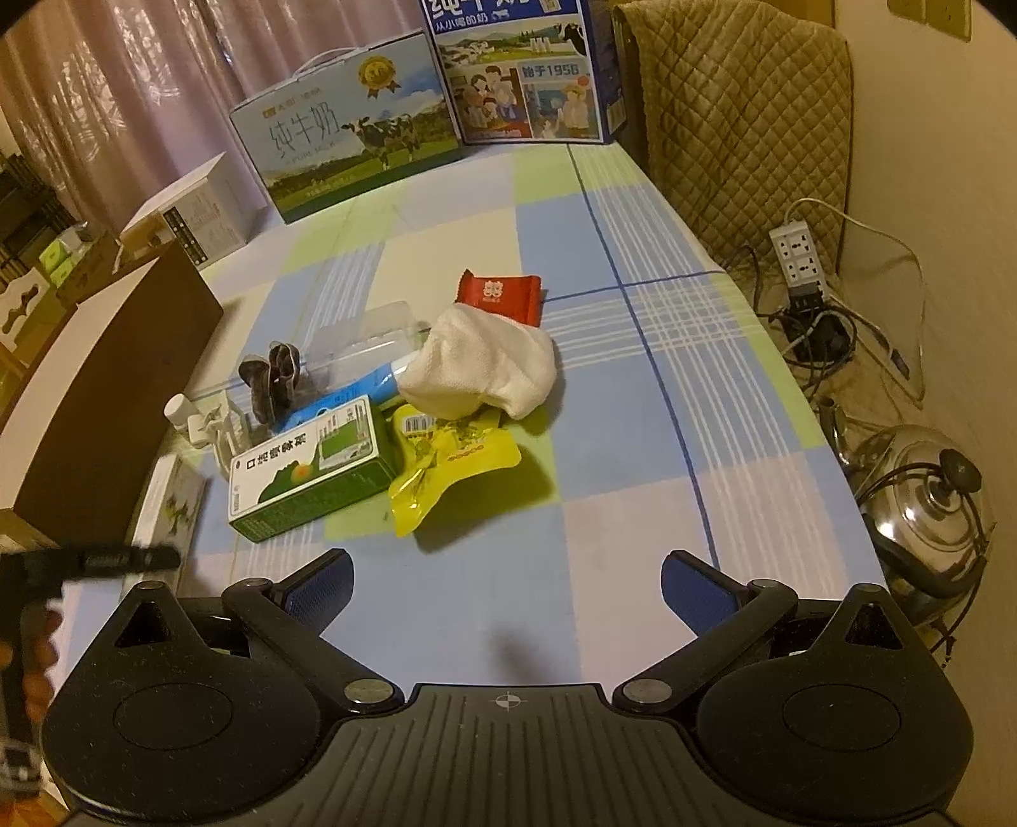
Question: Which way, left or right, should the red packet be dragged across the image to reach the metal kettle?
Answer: right

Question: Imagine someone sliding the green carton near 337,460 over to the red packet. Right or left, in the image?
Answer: right

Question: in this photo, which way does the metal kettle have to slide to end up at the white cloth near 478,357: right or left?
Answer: left

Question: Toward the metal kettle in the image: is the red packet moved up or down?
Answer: down

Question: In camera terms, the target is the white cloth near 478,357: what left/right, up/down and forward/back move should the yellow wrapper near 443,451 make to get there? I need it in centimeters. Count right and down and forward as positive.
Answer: (1.9, -5.4, 0.3)

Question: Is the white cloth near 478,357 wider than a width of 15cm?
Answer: No.

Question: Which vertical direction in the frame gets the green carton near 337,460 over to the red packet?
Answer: up

